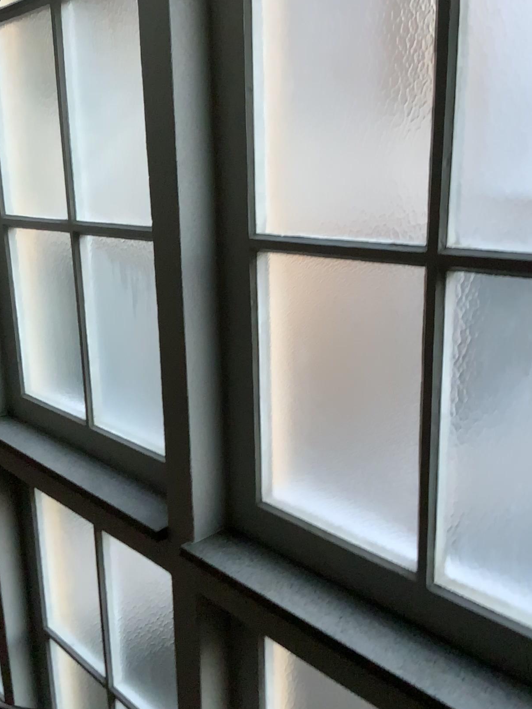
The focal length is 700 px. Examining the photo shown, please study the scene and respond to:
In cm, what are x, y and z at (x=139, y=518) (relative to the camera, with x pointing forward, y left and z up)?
(243, 44, -57)

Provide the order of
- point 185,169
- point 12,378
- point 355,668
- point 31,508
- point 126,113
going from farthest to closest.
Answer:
1. point 31,508
2. point 12,378
3. point 126,113
4. point 185,169
5. point 355,668

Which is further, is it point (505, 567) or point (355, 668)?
point (355, 668)

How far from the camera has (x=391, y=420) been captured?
1817 mm

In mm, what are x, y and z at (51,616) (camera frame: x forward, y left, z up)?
(3961, 1208, -1476)

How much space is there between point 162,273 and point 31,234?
62.7 inches

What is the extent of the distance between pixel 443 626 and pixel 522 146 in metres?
1.17

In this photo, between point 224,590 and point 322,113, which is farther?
point 224,590

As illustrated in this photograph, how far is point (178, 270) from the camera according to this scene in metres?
2.03

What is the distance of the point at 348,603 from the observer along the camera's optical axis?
190cm

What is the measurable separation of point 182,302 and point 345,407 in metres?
0.57

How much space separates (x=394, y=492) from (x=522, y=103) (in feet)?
3.34

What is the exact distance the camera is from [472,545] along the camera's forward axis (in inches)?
67.5

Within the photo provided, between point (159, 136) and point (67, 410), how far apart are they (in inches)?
67.0

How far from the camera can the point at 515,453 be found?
1.56 metres

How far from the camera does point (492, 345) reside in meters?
1.55

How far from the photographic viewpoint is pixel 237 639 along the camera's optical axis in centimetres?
248

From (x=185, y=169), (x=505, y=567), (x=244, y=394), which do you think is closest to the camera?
(x=505, y=567)

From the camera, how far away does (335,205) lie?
1.79m

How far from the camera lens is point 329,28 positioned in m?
1.68

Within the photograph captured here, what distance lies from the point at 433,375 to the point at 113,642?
2414 millimetres

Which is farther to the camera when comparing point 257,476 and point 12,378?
point 12,378

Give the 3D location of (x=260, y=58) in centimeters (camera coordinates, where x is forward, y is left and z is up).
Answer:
(207, 2, 89)
